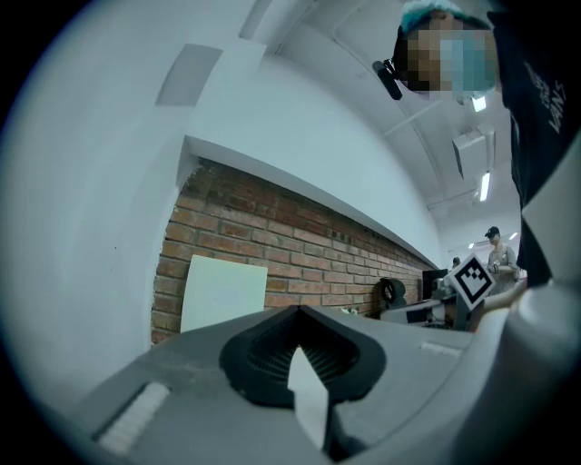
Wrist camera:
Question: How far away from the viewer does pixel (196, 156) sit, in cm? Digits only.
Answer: 42.9

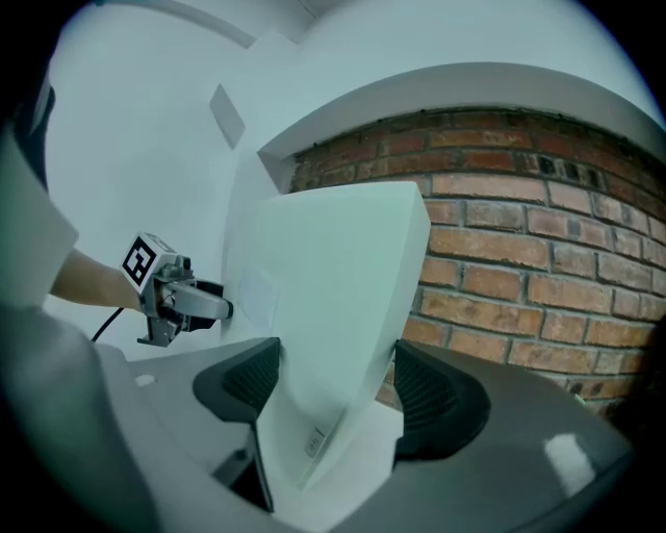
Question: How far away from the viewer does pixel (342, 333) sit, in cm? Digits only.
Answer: 6.9

